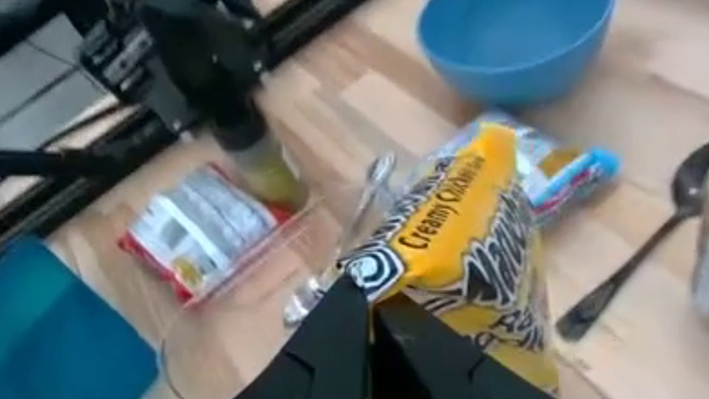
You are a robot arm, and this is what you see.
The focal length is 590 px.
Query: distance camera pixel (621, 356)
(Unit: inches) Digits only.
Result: 14
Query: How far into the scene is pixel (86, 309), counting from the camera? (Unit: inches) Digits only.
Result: 18
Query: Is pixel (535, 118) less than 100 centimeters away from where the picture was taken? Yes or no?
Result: Yes
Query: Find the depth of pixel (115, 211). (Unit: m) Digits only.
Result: 0.60
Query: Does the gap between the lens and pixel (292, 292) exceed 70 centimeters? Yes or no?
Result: No
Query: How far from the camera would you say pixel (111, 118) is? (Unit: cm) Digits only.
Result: 71
